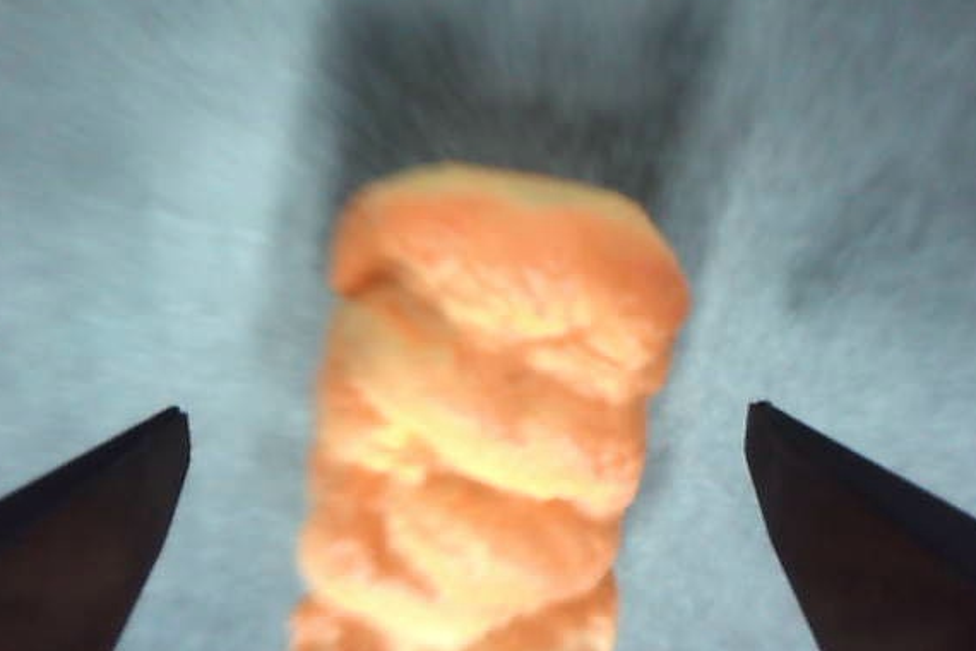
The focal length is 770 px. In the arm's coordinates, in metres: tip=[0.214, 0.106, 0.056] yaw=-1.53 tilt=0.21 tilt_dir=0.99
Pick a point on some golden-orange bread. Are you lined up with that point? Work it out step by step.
Golden-orange bread: pixel (488, 403)
Where the gripper would land: (473, 429)
Gap right in the picture ≈ 0.002 m
Gap up in the picture ≈ 0.005 m
Picture right, in the arm's axes = (cos(yaw), sin(yaw)) = (cos(-1.53), sin(-1.53)) = (0.041, -0.999)
Picture up, in the arm's axes = (-sin(yaw), cos(yaw)) = (0.999, 0.041)
Move = gap right × picture right + gap up × picture up = 0.002 × (0.041, -0.999) + 0.005 × (0.999, 0.041) = (0.005, -0.002) m
Target = tip + move = (0.214, 0.106) + (0.005, -0.002) = (0.219, 0.104) m
Length of the move = √(0.005² + (-0.002)²) = 0.005 m
Lined up (within 0.02 m)? 0.005 < 0.02, so yes
